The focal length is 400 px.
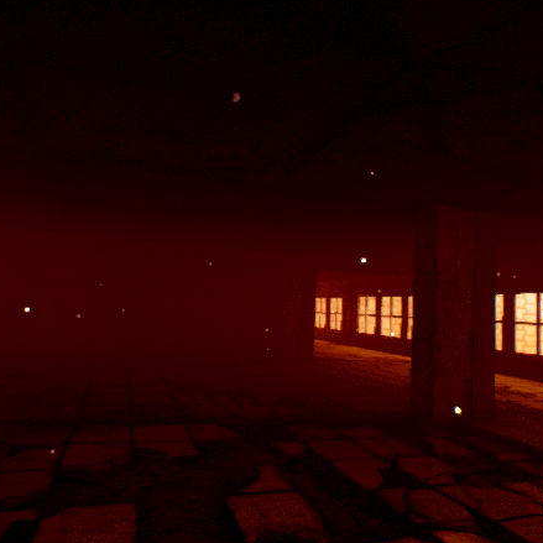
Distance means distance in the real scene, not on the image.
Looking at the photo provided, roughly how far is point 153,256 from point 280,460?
6.32m

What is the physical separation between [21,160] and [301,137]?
2.89 meters

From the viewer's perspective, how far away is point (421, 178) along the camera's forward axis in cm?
431

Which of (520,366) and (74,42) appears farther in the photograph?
(520,366)

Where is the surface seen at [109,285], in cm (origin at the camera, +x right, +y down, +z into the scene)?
(-362, 31, 841)

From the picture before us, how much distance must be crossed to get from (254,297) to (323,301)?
3508cm

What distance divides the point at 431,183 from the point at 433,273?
4.36 feet

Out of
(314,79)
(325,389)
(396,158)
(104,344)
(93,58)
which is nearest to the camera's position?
(93,58)

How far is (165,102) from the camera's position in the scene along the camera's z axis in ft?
9.64

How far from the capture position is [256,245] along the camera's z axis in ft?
29.4

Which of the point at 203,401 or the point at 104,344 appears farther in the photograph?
the point at 104,344

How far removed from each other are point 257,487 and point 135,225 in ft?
18.2

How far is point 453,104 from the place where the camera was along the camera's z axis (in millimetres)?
2872

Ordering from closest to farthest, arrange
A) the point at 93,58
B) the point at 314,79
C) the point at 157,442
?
the point at 93,58 → the point at 314,79 → the point at 157,442

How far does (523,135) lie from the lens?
3365 mm

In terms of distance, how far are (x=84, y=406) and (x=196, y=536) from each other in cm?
271

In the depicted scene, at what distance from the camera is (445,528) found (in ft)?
8.54

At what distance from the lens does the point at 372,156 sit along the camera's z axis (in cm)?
381

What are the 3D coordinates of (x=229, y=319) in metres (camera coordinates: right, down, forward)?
(-1.04, 1.17, 9.35)

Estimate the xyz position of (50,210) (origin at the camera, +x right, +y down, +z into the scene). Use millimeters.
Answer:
(-3635, -989, 6129)

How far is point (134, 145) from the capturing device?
3.73 metres

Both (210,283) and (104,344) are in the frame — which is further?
(210,283)

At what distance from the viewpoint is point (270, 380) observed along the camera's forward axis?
685 centimetres
